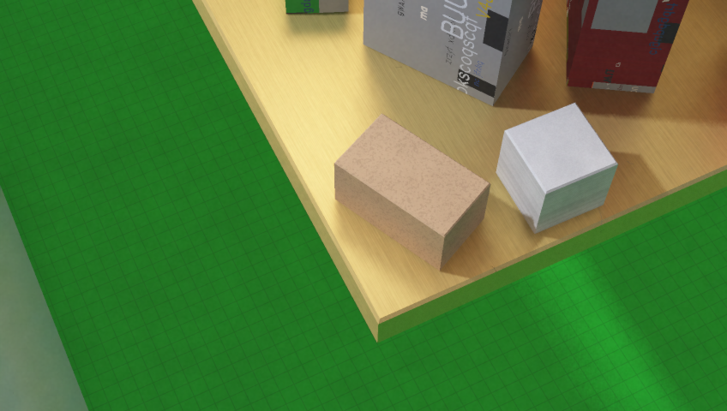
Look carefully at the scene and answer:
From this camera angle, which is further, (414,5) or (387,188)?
(414,5)

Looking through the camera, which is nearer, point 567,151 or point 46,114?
point 567,151

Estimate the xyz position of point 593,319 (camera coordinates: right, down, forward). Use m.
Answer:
(0.306, 0.152, 1.550)

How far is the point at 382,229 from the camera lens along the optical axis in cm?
68.1

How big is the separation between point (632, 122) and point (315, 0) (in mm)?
217

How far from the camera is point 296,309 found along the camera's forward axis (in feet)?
5.10

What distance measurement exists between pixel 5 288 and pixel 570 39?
499 millimetres

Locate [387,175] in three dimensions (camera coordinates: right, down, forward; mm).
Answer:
(14, -17, 655)

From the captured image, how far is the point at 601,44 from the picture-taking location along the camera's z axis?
701 mm

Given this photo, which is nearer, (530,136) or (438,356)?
(530,136)

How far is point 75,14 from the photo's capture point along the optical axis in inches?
71.12

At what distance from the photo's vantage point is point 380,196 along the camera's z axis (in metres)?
0.65

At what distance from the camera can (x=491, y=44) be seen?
2.243ft

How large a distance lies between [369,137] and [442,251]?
0.08m

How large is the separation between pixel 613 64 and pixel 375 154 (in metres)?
0.17

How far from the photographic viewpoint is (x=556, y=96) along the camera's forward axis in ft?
2.41

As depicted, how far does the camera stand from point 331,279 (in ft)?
5.17

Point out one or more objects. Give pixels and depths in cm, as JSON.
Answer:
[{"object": "cube", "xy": [555, 167], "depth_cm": 65.2}]
